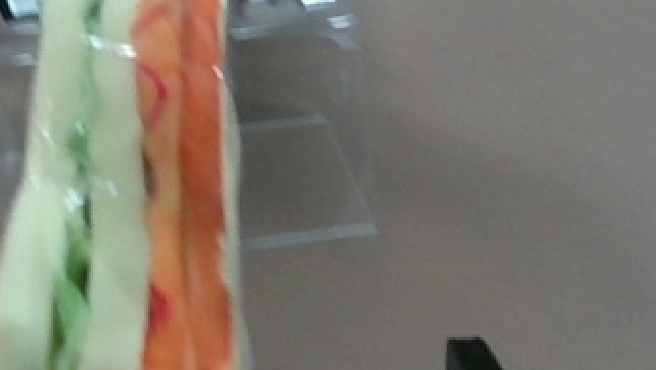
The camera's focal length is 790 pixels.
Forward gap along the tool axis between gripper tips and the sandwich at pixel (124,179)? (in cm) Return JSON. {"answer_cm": 3.0}
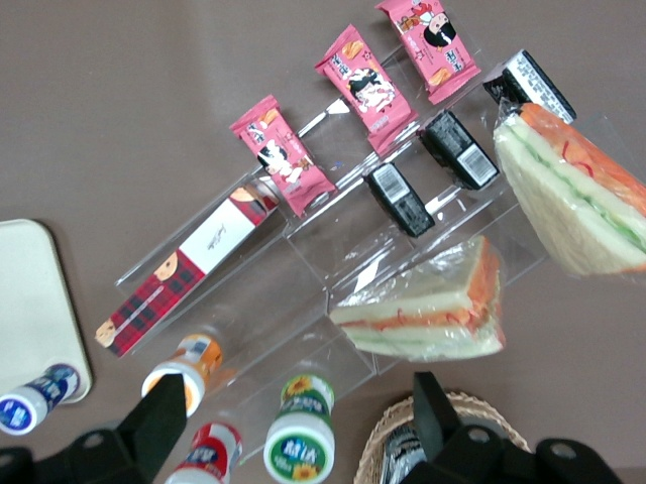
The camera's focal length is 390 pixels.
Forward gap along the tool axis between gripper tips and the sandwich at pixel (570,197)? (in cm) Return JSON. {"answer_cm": 12.1}
